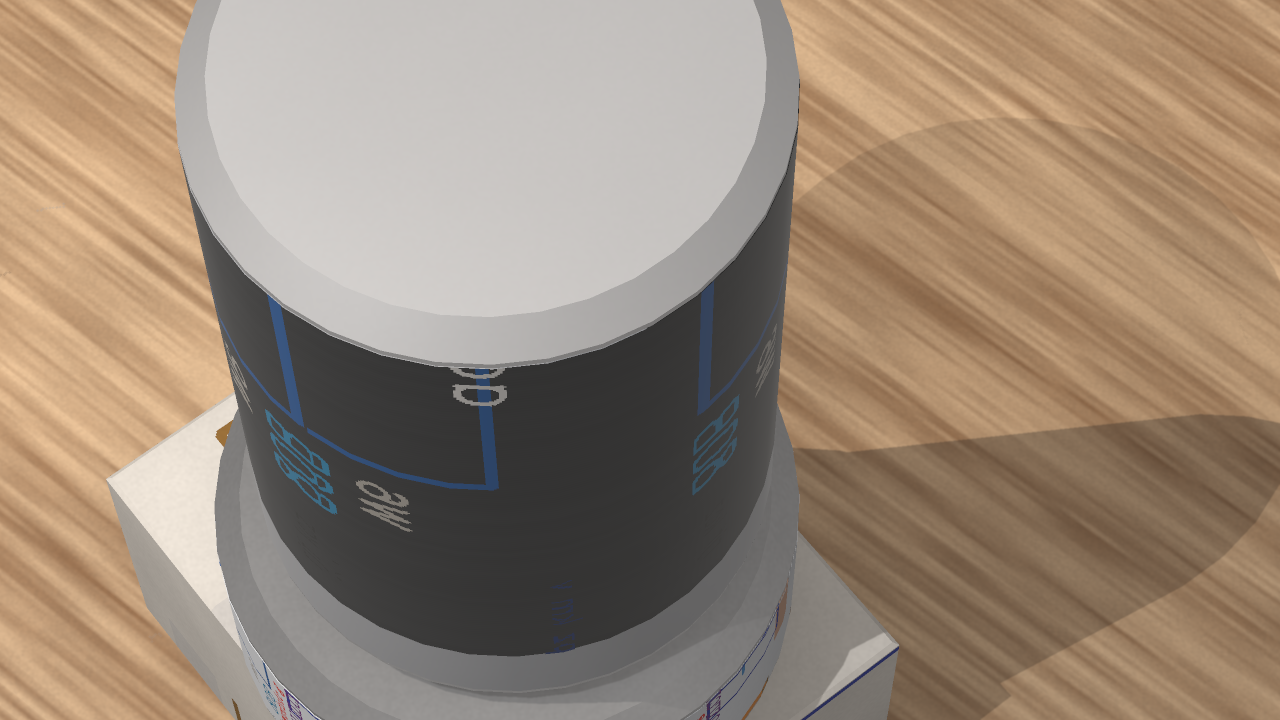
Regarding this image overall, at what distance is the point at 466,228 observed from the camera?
1.348 feet

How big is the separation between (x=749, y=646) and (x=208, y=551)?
92mm

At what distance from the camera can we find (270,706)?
0.530 metres

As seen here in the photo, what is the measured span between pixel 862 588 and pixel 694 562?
12.7 centimetres

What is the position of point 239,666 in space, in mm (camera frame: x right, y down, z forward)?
(-62, 48, 556)

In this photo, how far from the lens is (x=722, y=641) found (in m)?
0.507

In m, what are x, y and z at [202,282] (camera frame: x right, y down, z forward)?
(-0.077, -0.014, 0.632)

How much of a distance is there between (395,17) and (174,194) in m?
0.224

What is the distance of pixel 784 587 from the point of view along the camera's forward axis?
0.515m

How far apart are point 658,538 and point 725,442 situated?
0.017m

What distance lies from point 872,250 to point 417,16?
0.223m

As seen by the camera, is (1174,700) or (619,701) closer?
(619,701)

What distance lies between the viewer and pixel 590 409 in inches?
16.64

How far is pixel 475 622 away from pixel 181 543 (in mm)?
90

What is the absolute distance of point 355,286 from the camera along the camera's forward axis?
408mm

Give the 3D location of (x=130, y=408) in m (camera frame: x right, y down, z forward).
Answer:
(-0.088, 0.008, 0.621)

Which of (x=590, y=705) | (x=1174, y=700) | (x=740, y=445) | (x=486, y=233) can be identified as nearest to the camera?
(x=486, y=233)

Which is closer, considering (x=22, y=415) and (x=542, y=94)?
(x=542, y=94)

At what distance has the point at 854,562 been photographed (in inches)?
23.94

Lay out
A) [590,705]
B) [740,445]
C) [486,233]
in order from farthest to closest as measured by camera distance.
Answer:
[590,705], [740,445], [486,233]

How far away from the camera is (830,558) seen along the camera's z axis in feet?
1.996

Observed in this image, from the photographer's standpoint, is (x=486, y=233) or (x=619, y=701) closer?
(x=486, y=233)

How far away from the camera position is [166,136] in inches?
25.42
